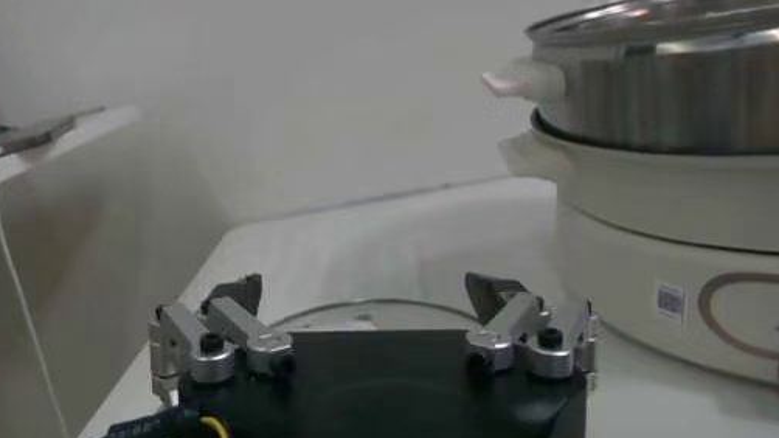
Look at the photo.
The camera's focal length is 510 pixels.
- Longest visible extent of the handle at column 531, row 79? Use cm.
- ~5.9cm
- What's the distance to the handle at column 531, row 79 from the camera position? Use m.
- ~0.348m
